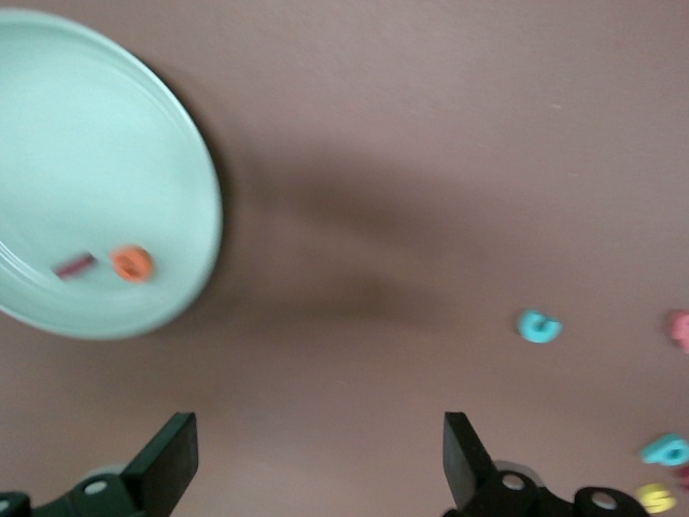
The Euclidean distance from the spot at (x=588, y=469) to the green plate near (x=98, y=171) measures 444 mm.
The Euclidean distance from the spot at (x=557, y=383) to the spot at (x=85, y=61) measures 391 mm.
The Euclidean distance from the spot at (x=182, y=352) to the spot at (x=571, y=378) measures 302 mm.
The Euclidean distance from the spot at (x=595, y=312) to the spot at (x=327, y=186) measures 213 mm.
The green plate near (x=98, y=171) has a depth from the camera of 271 mm.
